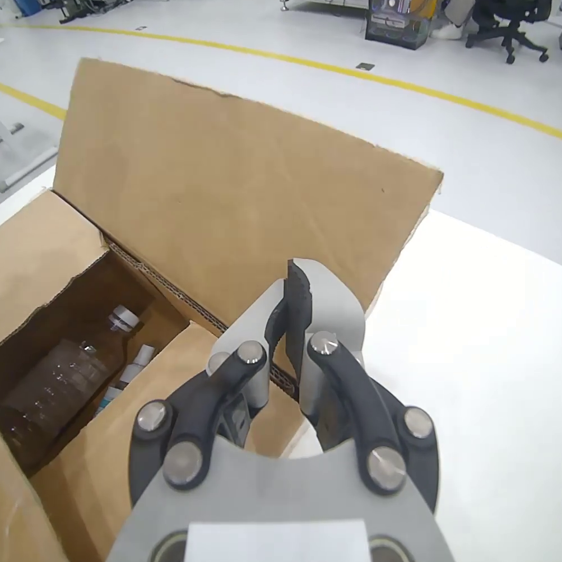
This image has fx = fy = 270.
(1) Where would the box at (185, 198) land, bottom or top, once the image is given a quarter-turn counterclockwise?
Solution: Bottom.
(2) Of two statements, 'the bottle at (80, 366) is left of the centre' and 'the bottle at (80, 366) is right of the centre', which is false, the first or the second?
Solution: The second.
